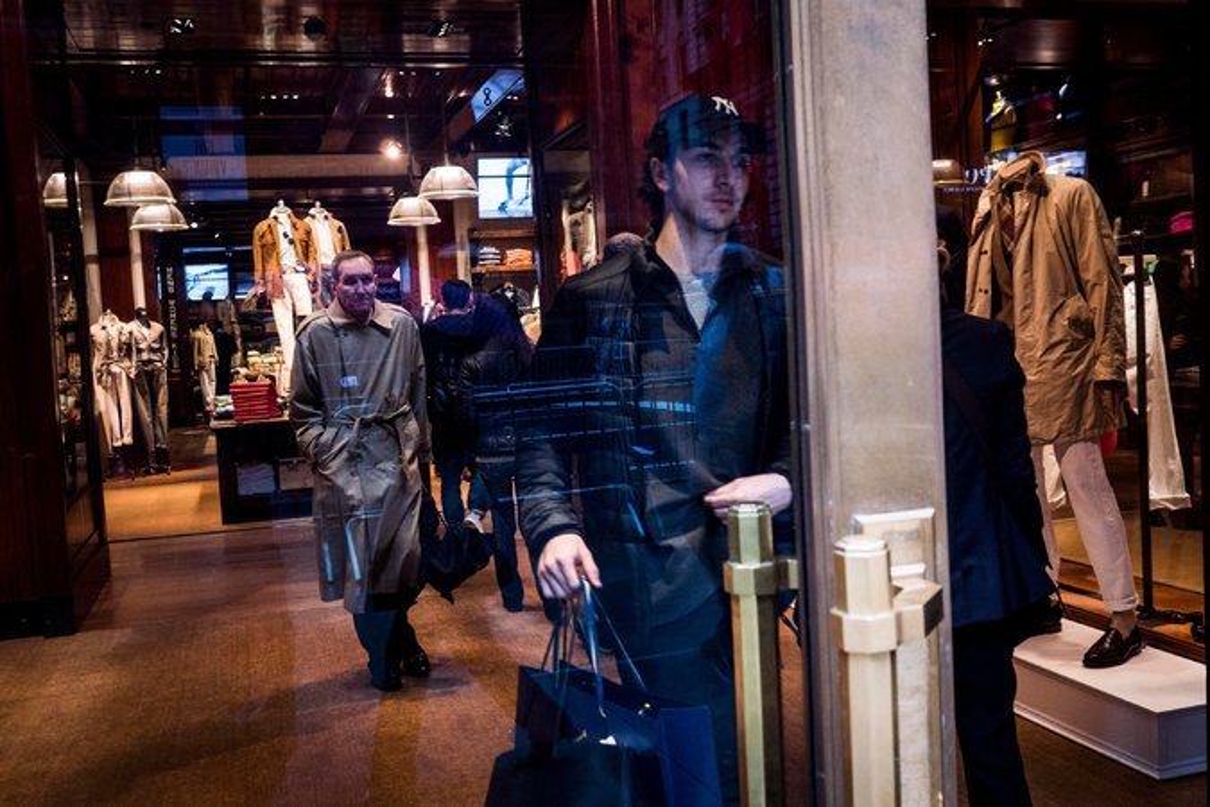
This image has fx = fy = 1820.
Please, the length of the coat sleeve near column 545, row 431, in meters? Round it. 0.6
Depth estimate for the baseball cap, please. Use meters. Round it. 3.8
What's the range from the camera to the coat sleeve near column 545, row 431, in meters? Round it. 4.2
